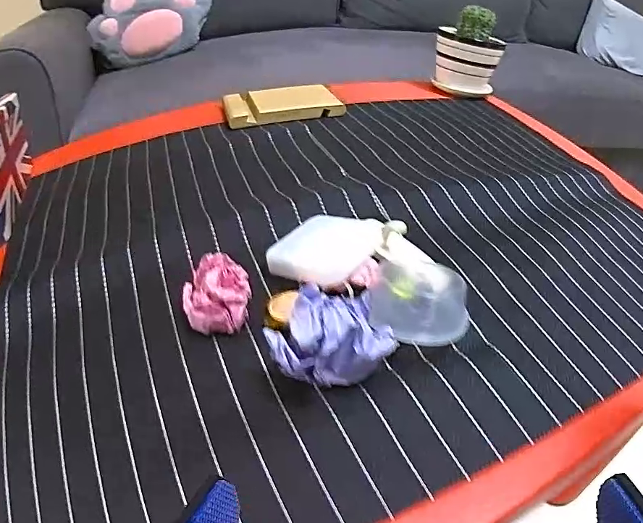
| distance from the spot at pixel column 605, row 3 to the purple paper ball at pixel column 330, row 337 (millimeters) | 1632 |
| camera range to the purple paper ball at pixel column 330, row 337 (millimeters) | 185 |
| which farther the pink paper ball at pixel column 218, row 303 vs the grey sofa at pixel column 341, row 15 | grey sofa |
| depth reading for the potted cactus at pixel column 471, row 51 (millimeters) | 519 |
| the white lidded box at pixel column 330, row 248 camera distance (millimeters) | 264 |
